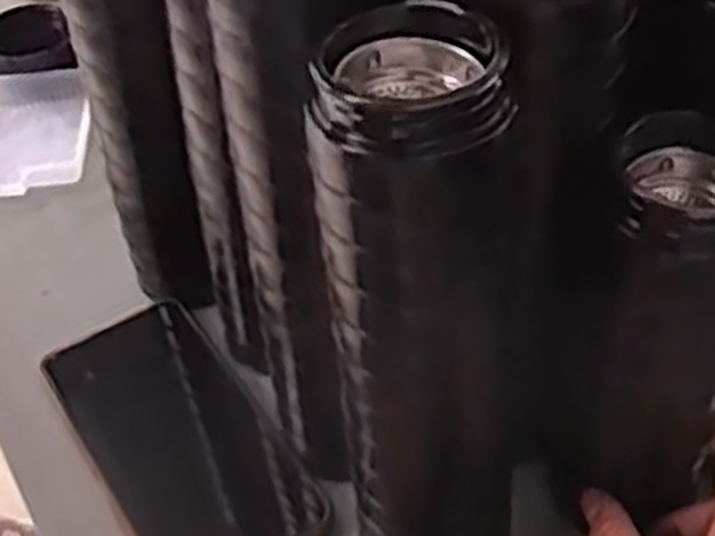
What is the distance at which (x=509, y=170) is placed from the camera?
1.206 feet

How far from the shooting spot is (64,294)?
0.583m

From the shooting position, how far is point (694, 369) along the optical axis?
38.9 centimetres

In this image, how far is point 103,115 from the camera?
711 mm

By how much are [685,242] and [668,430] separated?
0.345 ft

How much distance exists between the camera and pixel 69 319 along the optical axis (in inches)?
22.31

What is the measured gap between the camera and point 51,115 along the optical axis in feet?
2.302

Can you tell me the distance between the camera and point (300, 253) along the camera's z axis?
0.410 meters

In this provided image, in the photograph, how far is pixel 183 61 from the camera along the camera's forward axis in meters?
0.432

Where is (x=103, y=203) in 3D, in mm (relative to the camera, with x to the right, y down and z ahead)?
(-151, -39, 645)

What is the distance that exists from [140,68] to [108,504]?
0.642 ft

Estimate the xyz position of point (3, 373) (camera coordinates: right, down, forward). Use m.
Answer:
(-0.178, 0.053, 0.555)

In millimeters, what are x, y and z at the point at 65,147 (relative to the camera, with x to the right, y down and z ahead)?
(-178, -74, 664)

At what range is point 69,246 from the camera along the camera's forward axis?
24.16 inches
